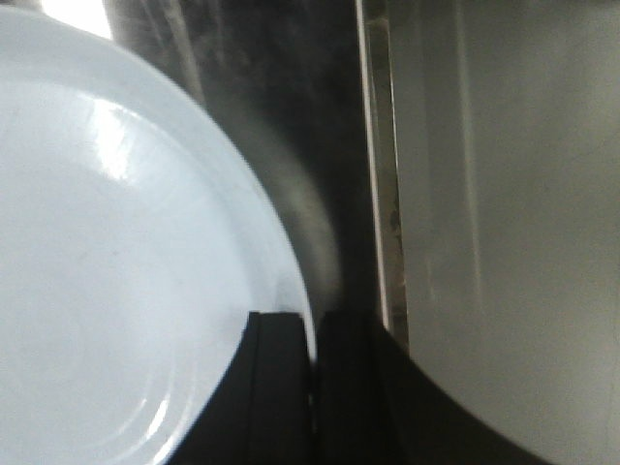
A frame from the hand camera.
For this image, is point [233, 423] less than 160 millimeters away from the camera? (yes/no) yes
Could you check which is nearer to the camera, point [285, 361] or point [380, 302]? Reply in plain English. Between point [380, 302] and point [285, 361], the nearer to the camera turns out to be point [285, 361].
From this vantage point, how far off is point [377, 99], in mm? Reply in plain English. In camera coordinates, point [377, 99] has a depth of 152 millimeters.
Work out whether point [598, 114] or point [98, 224] is the more distant one. Reply in plain English. Checking point [598, 114] against point [98, 224], the farther from the camera turns out to be point [598, 114].
